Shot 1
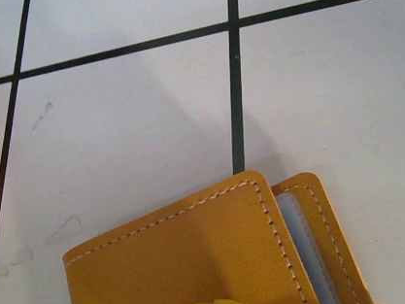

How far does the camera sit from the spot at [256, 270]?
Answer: around 9 cm
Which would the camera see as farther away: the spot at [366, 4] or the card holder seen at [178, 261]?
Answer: the spot at [366, 4]
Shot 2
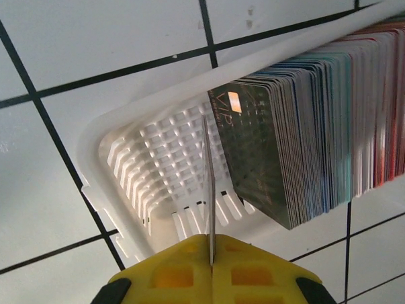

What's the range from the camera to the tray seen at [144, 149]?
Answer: around 16 cm
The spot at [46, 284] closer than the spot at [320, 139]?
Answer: no
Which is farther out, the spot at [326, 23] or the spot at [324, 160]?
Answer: the spot at [326, 23]
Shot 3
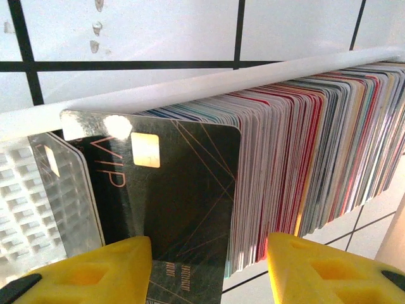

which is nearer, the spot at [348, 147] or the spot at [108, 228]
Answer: the spot at [108, 228]
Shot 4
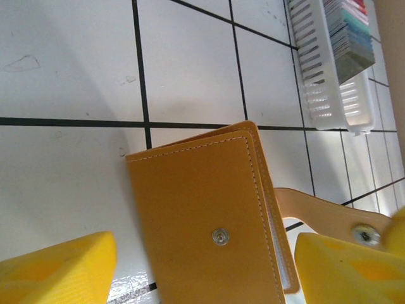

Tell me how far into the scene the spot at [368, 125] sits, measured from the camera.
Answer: around 31 cm
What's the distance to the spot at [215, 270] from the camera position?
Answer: around 14 cm
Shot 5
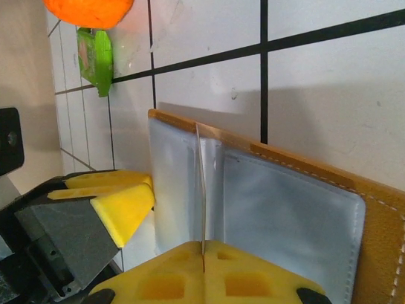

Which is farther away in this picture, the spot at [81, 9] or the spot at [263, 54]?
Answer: the spot at [81, 9]
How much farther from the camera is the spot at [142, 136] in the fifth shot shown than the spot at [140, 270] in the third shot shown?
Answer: 14 cm
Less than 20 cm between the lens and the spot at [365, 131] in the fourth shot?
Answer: no
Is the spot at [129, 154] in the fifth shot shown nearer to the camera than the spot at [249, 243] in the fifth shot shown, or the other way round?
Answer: the spot at [249, 243] in the fifth shot shown
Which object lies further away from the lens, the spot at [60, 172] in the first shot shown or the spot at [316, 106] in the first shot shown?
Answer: the spot at [60, 172] in the first shot shown
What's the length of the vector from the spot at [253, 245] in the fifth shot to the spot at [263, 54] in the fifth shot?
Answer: around 8 cm
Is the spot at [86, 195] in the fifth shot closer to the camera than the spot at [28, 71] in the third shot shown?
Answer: no
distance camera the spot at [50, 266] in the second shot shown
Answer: around 18 cm
